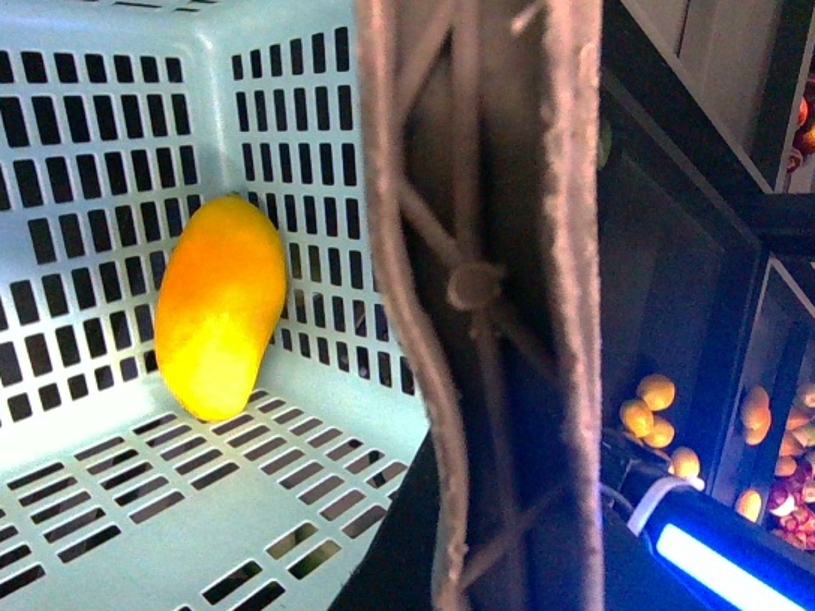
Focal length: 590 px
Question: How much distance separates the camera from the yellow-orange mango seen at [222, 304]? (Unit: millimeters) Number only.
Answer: 285

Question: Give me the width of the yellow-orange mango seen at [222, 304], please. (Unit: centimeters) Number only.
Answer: 5.9

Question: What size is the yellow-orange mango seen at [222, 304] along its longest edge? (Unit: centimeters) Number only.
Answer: 10.8

